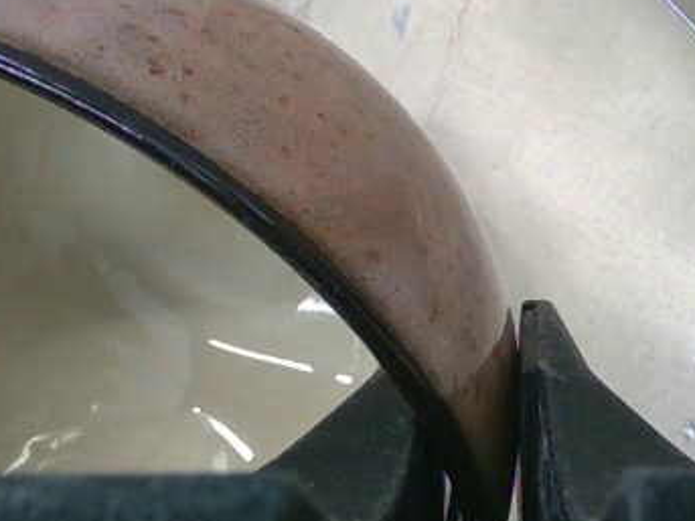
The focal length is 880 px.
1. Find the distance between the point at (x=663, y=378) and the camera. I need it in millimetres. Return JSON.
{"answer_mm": 285}
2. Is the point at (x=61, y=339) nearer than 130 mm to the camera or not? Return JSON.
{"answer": false}
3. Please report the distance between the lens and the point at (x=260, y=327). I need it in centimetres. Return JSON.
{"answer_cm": 16.4}
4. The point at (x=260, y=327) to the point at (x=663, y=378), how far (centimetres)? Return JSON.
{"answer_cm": 17.4}
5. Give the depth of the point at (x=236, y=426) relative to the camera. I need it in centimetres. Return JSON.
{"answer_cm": 16.7}
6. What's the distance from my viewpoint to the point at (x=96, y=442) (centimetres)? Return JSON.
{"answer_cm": 16.9}
